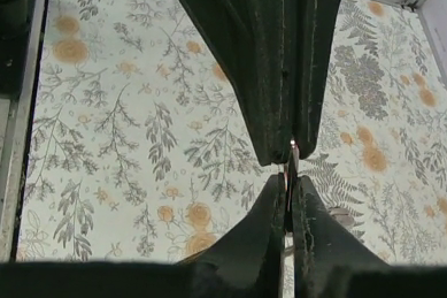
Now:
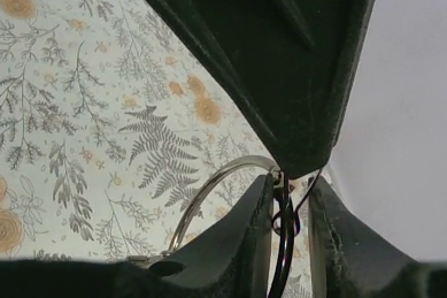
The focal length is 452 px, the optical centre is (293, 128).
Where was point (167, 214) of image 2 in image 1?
hidden
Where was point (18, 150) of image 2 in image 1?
[220, 186]
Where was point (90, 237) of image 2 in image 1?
hidden
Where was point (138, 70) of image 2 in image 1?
hidden
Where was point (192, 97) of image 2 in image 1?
[361, 146]
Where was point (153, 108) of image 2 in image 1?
[326, 156]
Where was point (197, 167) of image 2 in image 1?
[362, 211]
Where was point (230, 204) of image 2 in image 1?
[393, 250]
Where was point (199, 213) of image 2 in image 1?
hidden
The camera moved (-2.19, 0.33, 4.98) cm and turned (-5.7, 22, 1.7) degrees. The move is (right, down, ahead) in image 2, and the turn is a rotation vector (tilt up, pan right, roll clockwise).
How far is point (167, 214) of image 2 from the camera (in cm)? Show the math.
Same point in image 1: hidden, so can't triangulate
Estimated depth ≈ 52.0 cm
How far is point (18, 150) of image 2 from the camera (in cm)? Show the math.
Same point in image 1: (220, 186)
Lens distortion: small
Corrected for the turn = (220, 186) rotated by (5.7, -22, -1.7) degrees = (23, 151)
Shift in x = 23 − 18 = 5 px, too small to triangulate
Estimated depth ≈ 43.3 cm
